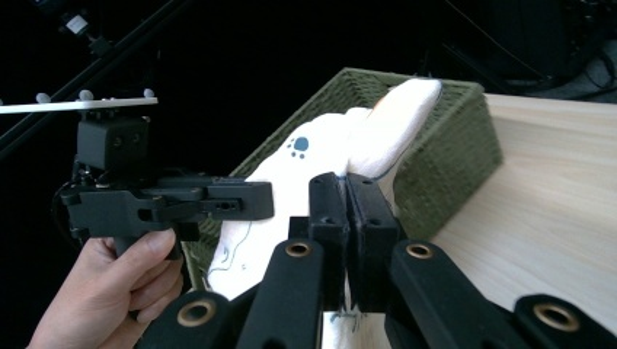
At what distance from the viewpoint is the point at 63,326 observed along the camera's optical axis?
0.20 m

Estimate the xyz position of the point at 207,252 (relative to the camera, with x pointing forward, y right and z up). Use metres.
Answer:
(0.482, -0.154, -0.119)

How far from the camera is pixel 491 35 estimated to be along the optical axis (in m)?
1.25

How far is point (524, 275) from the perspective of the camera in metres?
0.30

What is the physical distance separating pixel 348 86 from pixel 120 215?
445 millimetres

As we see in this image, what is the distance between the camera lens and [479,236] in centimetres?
34.7

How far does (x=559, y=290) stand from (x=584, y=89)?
1326 millimetres

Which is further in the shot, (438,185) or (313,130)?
(438,185)

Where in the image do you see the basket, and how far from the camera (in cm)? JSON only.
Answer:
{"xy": [453, 146], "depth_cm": 35.0}

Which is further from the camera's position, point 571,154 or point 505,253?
point 571,154

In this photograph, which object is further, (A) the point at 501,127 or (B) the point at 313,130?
(A) the point at 501,127

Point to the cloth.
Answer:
(328, 146)

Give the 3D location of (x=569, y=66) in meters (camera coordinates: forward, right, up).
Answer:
(1.192, 0.994, 0.411)

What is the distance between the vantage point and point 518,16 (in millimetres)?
1143

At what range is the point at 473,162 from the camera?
37.2 cm

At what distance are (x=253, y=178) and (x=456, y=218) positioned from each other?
271mm

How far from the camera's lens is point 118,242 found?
218mm

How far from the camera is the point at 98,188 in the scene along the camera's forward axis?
0.662 ft

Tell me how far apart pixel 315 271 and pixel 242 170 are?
0.46m
